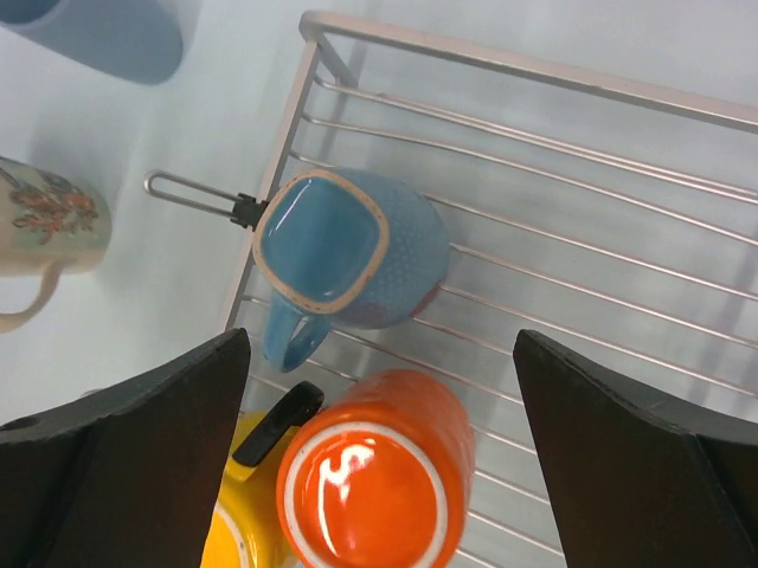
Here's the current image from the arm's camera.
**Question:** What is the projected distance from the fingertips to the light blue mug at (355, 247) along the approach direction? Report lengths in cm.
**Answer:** 4

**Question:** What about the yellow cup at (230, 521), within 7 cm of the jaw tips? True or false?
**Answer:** False.

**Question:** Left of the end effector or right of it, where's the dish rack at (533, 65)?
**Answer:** right

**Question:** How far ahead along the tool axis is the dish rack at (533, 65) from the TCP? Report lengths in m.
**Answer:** 0.13

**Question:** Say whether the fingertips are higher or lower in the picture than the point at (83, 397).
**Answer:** Higher.

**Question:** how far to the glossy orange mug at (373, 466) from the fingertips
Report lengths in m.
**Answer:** 0.08

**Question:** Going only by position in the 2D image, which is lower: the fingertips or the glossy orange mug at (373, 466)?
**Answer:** The glossy orange mug at (373, 466).

